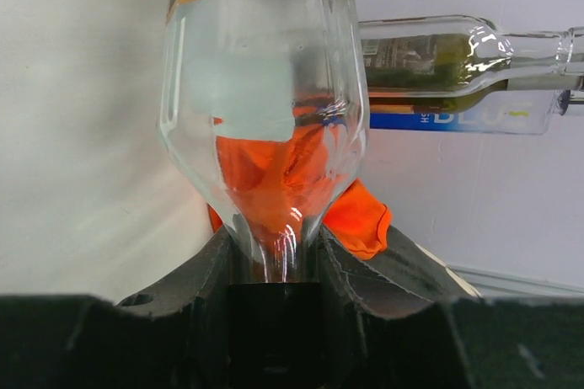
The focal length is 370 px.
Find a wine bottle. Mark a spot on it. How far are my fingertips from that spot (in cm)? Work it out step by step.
Where the fingertips would meet: at (276, 229), depth ≈ 15.0 cm
Wine bottle: at (442, 55), depth ≈ 25.4 cm
Ahead = object depth - fingertip depth = 25.4 - 15.0 = 10.4 cm
Right of the fingertips ≈ 11.5 cm
Down from the fingertips ≈ -11.0 cm
Distance = sqrt(ahead^2 + right^2 + down^2) = sqrt(10.4^2 + 11.5^2 + (-11.0)^2) = 19.0 cm
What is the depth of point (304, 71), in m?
0.113
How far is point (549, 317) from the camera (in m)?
0.033
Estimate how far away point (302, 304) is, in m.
0.102
